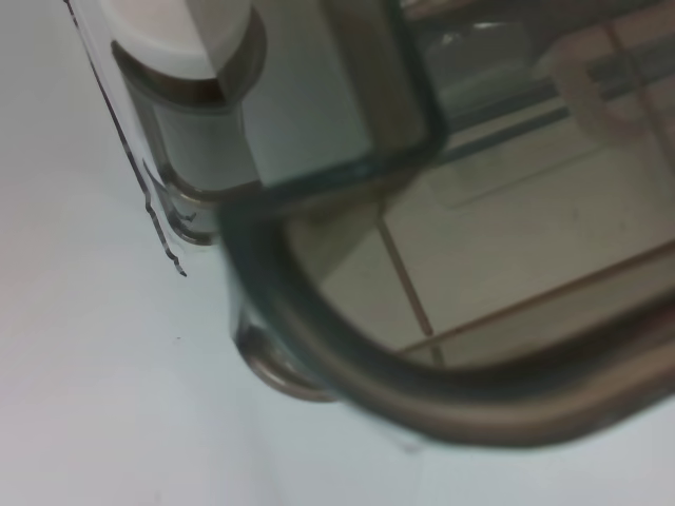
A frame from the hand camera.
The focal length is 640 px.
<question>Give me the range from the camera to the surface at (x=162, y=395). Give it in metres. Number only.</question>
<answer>0.293</answer>
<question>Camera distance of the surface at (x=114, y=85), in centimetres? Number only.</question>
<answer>31.2</answer>
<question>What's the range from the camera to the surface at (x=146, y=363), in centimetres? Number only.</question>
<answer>29.4</answer>
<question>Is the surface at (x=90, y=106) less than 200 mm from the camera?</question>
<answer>No</answer>
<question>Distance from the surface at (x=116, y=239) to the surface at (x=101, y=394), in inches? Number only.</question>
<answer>2.8</answer>
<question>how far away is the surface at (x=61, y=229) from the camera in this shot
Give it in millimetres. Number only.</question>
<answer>299</answer>
